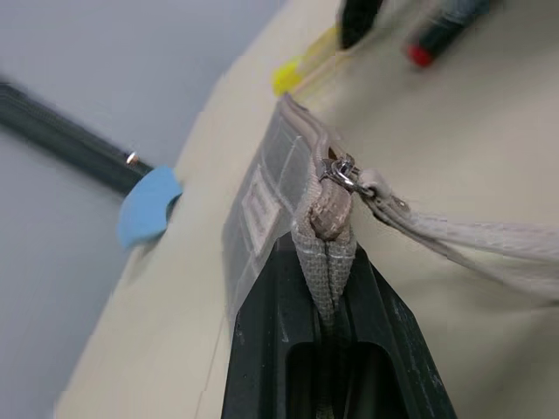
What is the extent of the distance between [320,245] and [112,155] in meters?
0.802

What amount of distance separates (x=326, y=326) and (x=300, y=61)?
1.061 ft

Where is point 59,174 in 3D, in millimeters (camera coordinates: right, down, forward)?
(-480, -81, 741)

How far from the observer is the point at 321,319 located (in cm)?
6.3

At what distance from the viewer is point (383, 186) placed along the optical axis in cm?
8.2

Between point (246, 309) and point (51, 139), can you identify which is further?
point (51, 139)

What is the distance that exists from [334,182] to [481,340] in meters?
0.069

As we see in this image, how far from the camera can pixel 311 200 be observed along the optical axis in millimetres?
73

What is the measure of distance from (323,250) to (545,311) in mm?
71

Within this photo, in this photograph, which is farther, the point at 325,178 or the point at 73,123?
the point at 73,123

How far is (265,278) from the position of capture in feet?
0.234

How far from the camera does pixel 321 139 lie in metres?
0.108

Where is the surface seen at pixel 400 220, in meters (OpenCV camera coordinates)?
(0.031, 0.002, 0.088)

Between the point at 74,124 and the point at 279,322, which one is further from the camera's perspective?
the point at 74,124

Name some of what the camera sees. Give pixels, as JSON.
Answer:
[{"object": "pale pull strap", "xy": [471, 240]}]

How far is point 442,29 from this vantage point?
0.639ft

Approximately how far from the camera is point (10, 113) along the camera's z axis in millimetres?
672

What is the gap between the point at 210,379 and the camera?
223 millimetres
